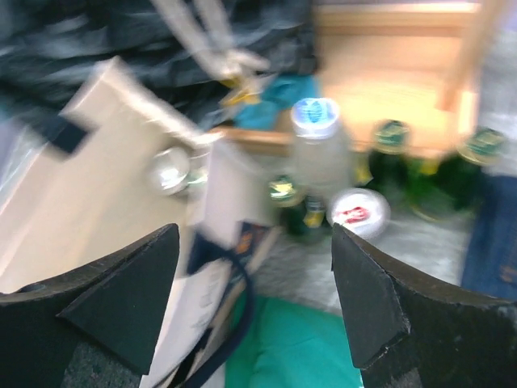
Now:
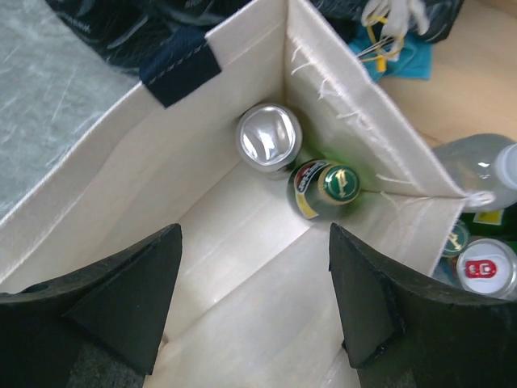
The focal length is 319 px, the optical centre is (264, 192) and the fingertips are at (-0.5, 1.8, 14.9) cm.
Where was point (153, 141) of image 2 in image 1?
[73, 188]
